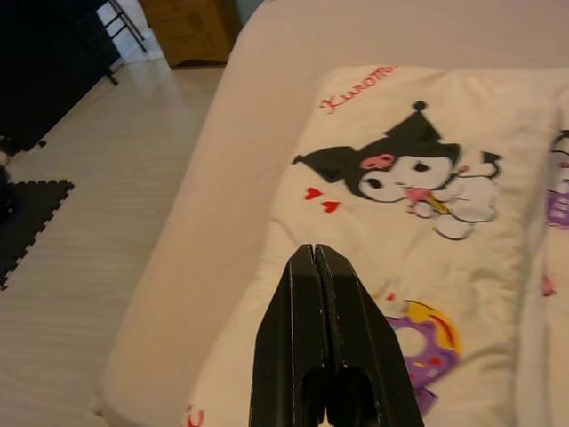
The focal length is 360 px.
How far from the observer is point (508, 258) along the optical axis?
1.251ft

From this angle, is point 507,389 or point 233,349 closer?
point 507,389

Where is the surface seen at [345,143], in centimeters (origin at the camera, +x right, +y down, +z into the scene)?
(8.1, -10.7, 54.5)

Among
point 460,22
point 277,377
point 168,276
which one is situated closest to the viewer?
point 277,377

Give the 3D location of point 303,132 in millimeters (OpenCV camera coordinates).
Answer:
(20, -136, 603)

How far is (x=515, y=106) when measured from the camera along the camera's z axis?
0.511 metres

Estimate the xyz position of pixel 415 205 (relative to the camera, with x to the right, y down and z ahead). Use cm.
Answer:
(15.0, -1.0, 44.0)

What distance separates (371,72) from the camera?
24.93 inches

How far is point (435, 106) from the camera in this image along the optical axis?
21.73 inches

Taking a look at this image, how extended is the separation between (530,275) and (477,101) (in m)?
0.267

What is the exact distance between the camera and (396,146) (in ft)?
1.688

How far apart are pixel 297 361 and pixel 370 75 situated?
63.6 cm

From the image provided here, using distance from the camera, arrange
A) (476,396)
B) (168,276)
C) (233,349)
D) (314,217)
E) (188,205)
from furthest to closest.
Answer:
1. (188,205)
2. (168,276)
3. (314,217)
4. (233,349)
5. (476,396)

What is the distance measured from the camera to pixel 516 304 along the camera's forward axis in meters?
0.363

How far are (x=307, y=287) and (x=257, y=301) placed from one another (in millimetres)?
363

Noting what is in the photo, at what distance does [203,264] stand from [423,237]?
34.3 centimetres

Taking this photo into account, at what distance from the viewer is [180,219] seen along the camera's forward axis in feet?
2.187

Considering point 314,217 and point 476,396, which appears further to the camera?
point 314,217

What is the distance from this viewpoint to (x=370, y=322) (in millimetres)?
77

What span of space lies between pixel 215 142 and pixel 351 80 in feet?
1.015

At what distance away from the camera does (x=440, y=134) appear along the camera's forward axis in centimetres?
50.8

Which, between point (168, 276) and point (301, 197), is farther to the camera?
point (168, 276)

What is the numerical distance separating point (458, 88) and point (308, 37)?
512 millimetres
